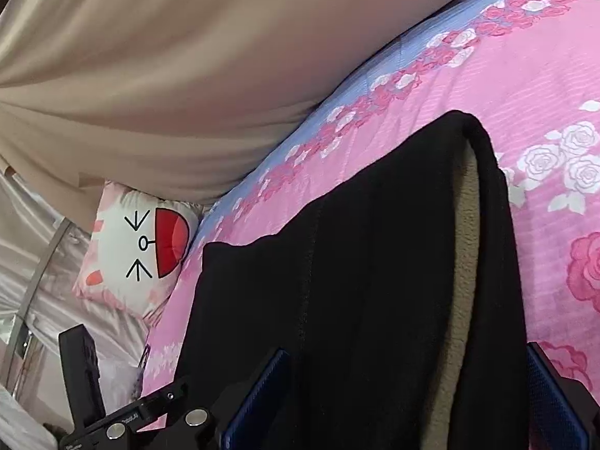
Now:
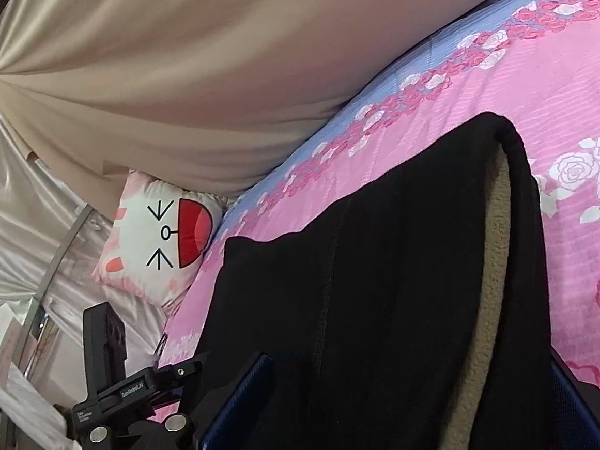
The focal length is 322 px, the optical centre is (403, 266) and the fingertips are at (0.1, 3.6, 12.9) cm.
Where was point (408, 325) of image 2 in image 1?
[383, 317]
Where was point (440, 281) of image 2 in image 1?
[411, 272]
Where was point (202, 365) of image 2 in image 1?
[188, 386]
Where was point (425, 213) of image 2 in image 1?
[395, 209]
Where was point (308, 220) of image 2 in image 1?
[284, 222]
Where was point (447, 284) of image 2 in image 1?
[419, 275]
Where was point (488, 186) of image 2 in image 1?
[456, 181]
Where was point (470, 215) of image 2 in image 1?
[441, 210]
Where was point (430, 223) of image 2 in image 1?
[400, 219]
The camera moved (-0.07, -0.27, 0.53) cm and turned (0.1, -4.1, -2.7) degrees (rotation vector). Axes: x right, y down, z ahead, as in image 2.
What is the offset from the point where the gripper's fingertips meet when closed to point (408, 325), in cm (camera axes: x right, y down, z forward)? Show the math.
Same point in image 1: (383, 317)
Lens distortion: small
Corrected for the turn = (383, 317) rotated by (-0.1, 4.1, 2.7) degrees = (404, 317)
Disparity in y = 317 - 325 = -8 px, too small to triangulate
Estimated depth ≈ 11.4 cm
Right of the camera = (x - centre x) × depth / focal length = (408 - 403) × 11.4 / 322 = 0.2 cm
Down from the camera = (y - centre y) × depth / focal length = (325 - 266) × 11.4 / 322 = 2.1 cm
From the fingertips = (right, down, depth) - fingertips = (0.2, 2.1, 11.4) - (0.1, 3.6, 12.9) = (0.1, -1.5, -1.5) cm
Between the fingers? no
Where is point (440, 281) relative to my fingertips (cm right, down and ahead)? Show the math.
Same point in image 1: (411, 272)
Lens distortion: small
Corrected for the turn = (411, 272) rotated by (-0.1, 4.1, 2.7) degrees = (434, 274)
Disparity in y = 274 - 281 = -7 px, too small to triangulate
Estimated depth ≈ 11.3 cm
Right of the camera = (x - centre x) × depth / focal length = (440 - 403) × 11.3 / 322 = 1.3 cm
Down from the camera = (y - centre y) × depth / focal length = (281 - 266) × 11.3 / 322 = 0.5 cm
From the fingertips = (right, down, depth) - fingertips = (1.3, 0.5, 11.3) - (0.1, 3.6, 12.9) = (1.2, -3.1, -1.6) cm
Between the fingers? no
